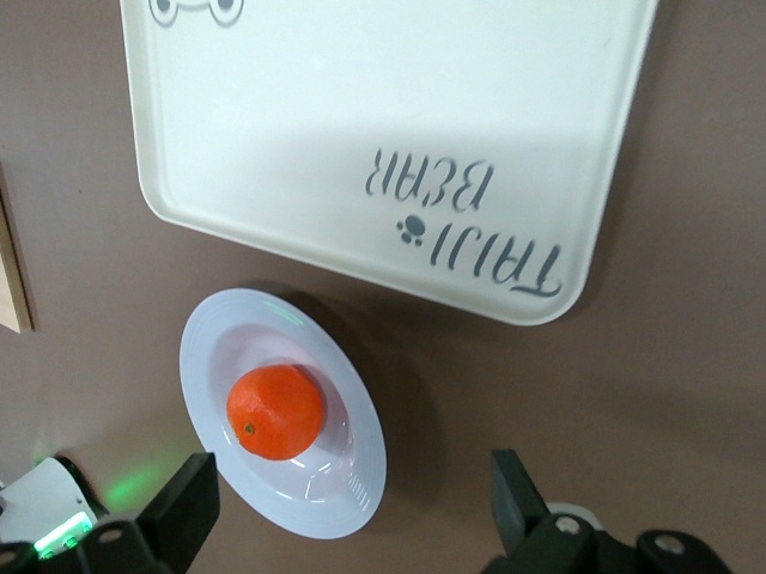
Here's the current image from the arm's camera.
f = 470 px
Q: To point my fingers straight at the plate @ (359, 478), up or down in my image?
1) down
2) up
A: 1
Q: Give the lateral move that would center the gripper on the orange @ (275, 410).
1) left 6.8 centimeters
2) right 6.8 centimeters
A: 1
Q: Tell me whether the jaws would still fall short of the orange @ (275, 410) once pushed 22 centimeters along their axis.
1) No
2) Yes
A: 1
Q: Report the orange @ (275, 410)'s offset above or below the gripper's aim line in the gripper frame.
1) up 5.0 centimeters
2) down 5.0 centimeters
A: 2
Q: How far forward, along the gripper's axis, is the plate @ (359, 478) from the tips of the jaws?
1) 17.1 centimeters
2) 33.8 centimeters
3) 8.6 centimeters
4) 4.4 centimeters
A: 1
